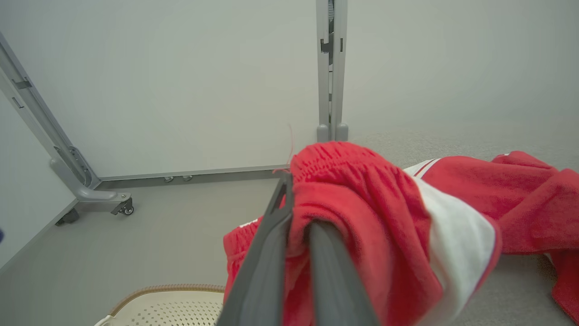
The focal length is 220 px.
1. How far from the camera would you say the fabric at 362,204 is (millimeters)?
85 millimeters
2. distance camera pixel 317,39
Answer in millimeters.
630 millimeters
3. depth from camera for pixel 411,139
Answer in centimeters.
41.5 centimeters
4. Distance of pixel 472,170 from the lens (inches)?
8.5 inches
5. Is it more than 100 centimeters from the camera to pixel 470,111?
no
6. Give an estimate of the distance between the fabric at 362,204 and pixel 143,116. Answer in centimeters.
88.3 centimeters
